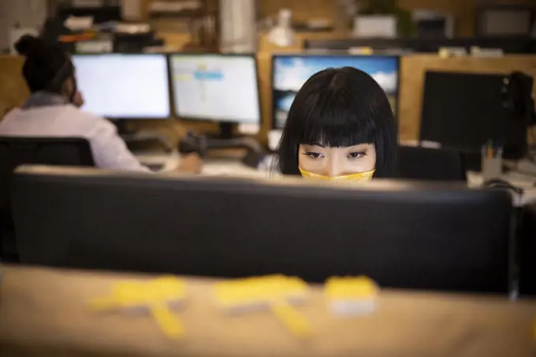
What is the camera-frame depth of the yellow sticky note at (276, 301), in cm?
67.4
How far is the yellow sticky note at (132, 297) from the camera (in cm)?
67.6
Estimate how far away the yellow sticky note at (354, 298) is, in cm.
65.9
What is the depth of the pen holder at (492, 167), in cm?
267.6
